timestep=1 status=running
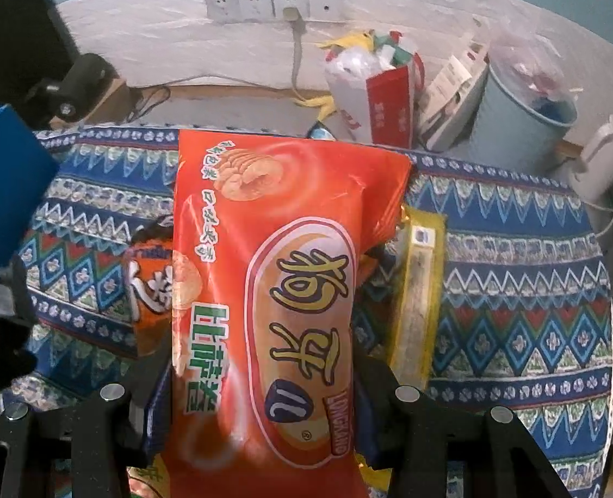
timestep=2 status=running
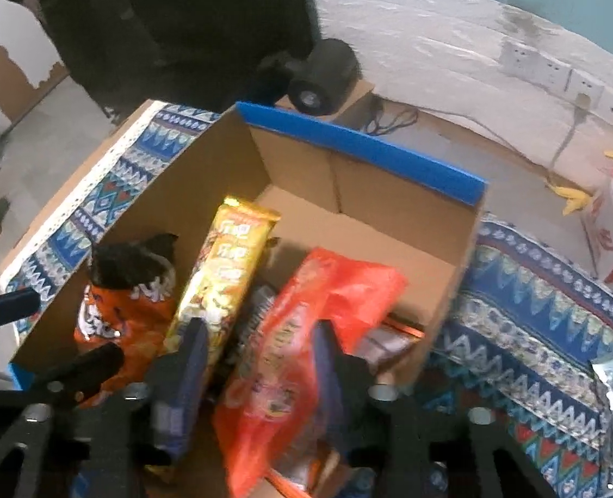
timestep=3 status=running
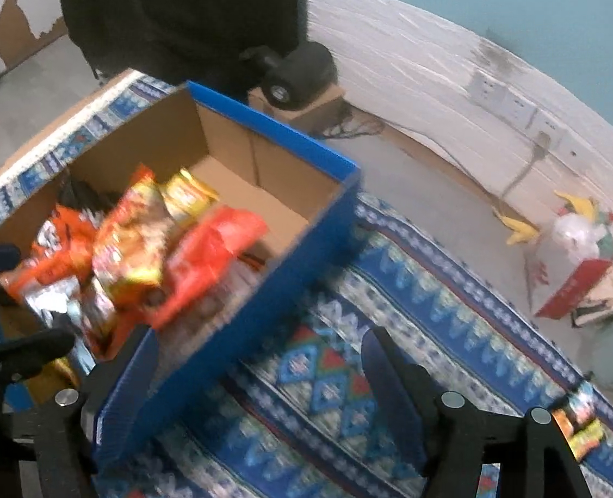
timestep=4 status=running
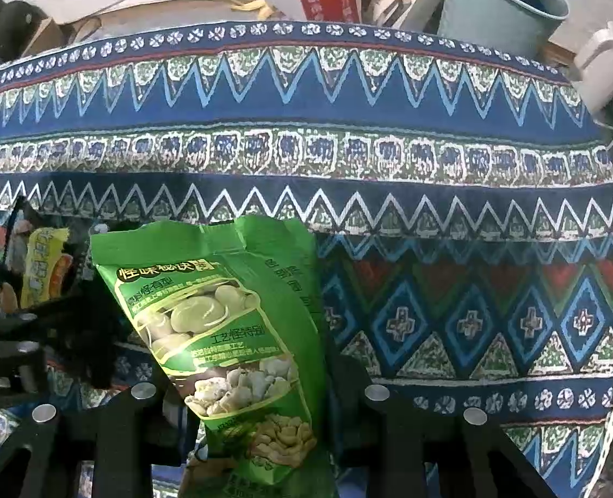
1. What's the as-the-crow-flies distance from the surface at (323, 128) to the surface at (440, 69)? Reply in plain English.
I'd say 3.3 inches.
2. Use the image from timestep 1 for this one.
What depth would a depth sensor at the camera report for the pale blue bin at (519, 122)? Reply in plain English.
22.1 inches from the camera.
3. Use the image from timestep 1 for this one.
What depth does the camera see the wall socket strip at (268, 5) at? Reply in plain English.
I'd estimate 25.9 inches.
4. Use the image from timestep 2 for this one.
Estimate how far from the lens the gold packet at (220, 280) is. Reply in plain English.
I'd estimate 8.4 inches.
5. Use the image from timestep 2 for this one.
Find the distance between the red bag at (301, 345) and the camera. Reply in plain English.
That's 6.8 inches.
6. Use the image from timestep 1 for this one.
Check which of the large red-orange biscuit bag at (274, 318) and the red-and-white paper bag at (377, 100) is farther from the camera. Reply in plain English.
I'd go with the red-and-white paper bag.
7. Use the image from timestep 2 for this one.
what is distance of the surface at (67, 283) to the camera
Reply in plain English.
8.1 inches from the camera.
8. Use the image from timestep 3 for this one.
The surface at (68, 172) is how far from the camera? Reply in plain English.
It's about 9.3 inches away.
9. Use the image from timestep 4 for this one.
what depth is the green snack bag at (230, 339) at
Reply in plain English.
The green snack bag at (230, 339) sits about 3.1 inches away.
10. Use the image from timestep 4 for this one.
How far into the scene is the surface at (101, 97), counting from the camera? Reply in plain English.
Approximately 7.2 inches.
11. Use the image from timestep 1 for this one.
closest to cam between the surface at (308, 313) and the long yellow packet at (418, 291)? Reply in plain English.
The surface at (308, 313) sits closer.
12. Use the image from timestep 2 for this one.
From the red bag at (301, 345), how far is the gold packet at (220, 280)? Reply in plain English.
Somewhere around 2.9 inches.
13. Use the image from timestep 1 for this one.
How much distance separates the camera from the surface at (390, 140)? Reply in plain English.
Roughly 28.7 inches from the viewpoint.
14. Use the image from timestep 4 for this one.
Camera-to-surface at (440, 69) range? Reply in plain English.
6.7 inches.
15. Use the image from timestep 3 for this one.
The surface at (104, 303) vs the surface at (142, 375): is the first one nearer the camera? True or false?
false
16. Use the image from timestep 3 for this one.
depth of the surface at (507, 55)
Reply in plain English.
Depth: 21.7 inches.
